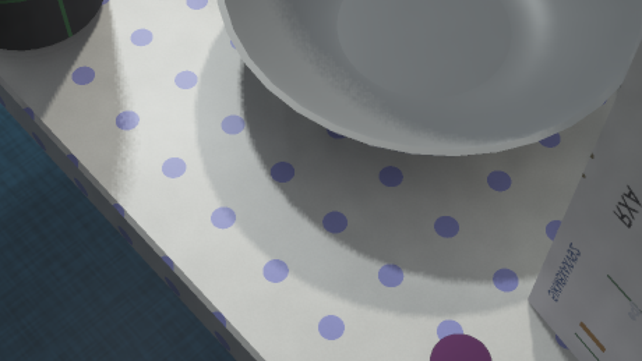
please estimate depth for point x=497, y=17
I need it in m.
0.461
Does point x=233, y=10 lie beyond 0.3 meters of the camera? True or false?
true
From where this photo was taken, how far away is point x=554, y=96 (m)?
0.424
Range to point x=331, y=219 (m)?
0.413
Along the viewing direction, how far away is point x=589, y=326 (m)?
0.362
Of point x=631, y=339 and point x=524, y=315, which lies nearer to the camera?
point x=631, y=339
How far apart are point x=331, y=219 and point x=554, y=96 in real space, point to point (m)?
0.105
